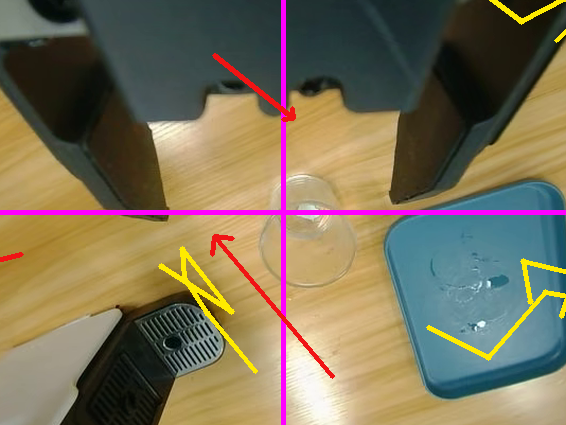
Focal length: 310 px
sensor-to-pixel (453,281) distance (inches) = 13.2
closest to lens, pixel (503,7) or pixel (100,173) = pixel (503,7)
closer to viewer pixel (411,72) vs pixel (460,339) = pixel (411,72)
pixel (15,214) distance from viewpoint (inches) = 12.7
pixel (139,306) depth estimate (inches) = 14.2
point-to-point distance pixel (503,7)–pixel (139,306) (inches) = 15.5
